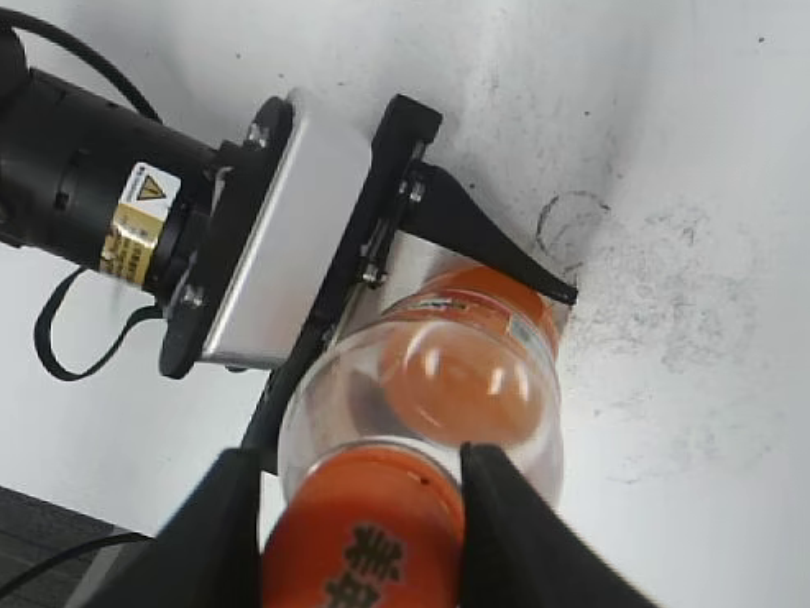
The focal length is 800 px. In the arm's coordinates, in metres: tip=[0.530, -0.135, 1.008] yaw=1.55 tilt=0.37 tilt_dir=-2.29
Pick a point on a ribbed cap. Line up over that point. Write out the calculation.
Ribbed cap: pixel (363, 592)
Going straight down, the gripper lands at: (363, 512)
Error right in the picture ≈ 0.004 m
Error up in the picture ≈ -0.004 m
Picture right, in the arm's axes = (cos(yaw), sin(yaw)) = (cos(1.55), sin(1.55)) = (0.021, 1.000)
Picture up, in the arm's axes = (-sin(yaw), cos(yaw)) = (-1.000, 0.021)
Move = error right × picture right + error up × picture up = 0.004 × (0.021, 1.000) + (-0.004) × (-1.000, 0.021) = (0.004, 0.004) m
Target = tip + move = (0.530, -0.135) + (0.004, 0.004) = (0.534, -0.131) m
Distance to move = √(0.004² + 0.004²) = 0.006 m
Already lined up (within 0.02 m)? 0.006 < 0.02, so yes
